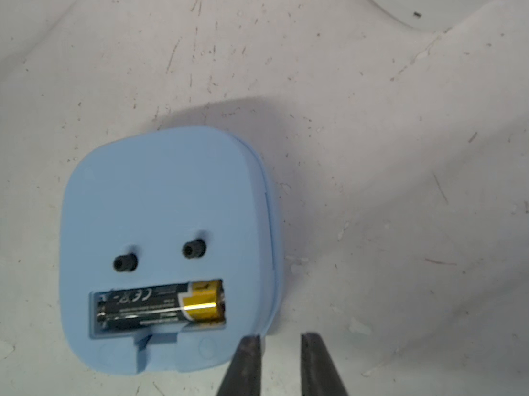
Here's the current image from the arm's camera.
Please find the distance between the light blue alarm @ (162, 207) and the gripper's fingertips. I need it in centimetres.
6.8 cm
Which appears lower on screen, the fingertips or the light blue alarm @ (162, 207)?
the fingertips
